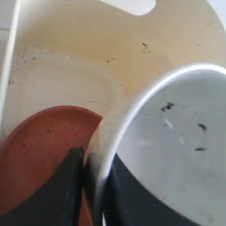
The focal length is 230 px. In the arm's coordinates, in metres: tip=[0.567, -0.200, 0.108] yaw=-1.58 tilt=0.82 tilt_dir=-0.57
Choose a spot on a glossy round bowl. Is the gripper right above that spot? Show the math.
Glossy round bowl: at (187, 141)
Where the gripper would land: (35, 169)
Offset right in the picture ≈ 0.074 m
Offset up in the picture ≈ 0.018 m
Picture right, in the arm's axes = (cos(yaw), sin(yaw)) = (cos(-1.58), sin(-1.58)) = (-0.009, -1.000)
Picture up, in the arm's axes = (-sin(yaw), cos(yaw)) = (1.000, -0.009)
Move = offset right × picture right + offset up × picture up = 0.074 × (-0.009, -1.000) + 0.018 × (1.000, -0.009) = (0.017, -0.074) m
Goal = tip + move = (0.567, -0.200) + (0.017, -0.074) = (0.584, -0.274) m
Length of the move = √(0.017² + (-0.074)²) = 0.076 m
Lined up (within 0.02 m)? 0.076 ≥ 0.02, so no
